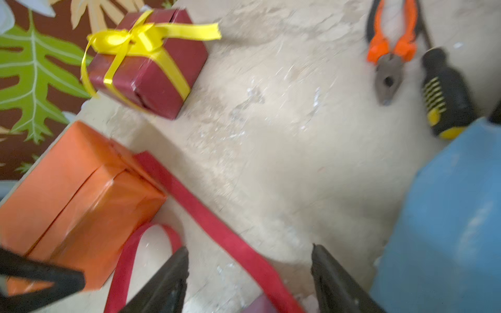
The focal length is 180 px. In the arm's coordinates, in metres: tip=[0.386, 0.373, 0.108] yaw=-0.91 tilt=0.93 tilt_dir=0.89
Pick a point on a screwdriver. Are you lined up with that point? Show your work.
Screwdriver: at (444, 90)
Spot straight below the gripper: (276, 251)
Error right in the picture ≈ 0.162 m
Error up in the picture ≈ 0.124 m
Picture right, in the arm's axes = (cos(yaw), sin(yaw)) = (cos(-0.91), sin(-0.91)) = (0.614, -0.790)
Picture up, in the arm's axes = (-sin(yaw), cos(yaw)) = (0.790, 0.614)
Move = error right × picture right + error up × picture up = 0.162 × (0.614, -0.790) + 0.124 × (0.790, 0.614) = (0.197, -0.052) m
Goal = tip + move = (0.386, 0.373) + (0.197, -0.052) = (0.583, 0.321) m
Distance to move = √(0.197² + (-0.052)²) = 0.204 m
Lined up (within 0.02 m)? 0.204 ≥ 0.02, so no
